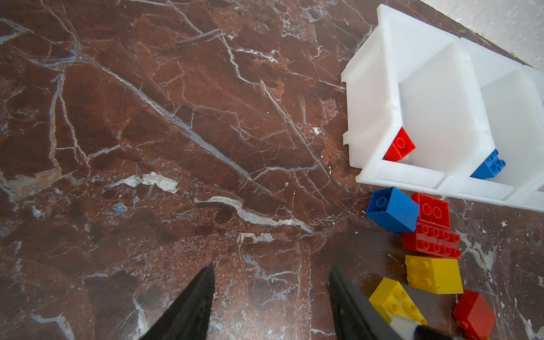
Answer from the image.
> If this photo were flipped top to bottom, would the blue block at (393, 210) appear to the right or left of the blue lego at (488, 170)?
left
> If you slide a card upward over the picture from the bottom, which of the yellow brick at (433, 274) or the blue block at (393, 210) disappears sooner?
the yellow brick
> Is the pixel column number of the blue block at (393, 210) higher than that of the image's centre column?
yes
> If this photo were mirrored horizontally, on which side of the gripper would the blue lego at (488, 170) appear, left or right?
left
> In OpenGL-style texture coordinates with v = 0 at the bottom of the image, which has the greater v, the blue block at (393, 210) or the yellow brick at (433, 274)?
the blue block
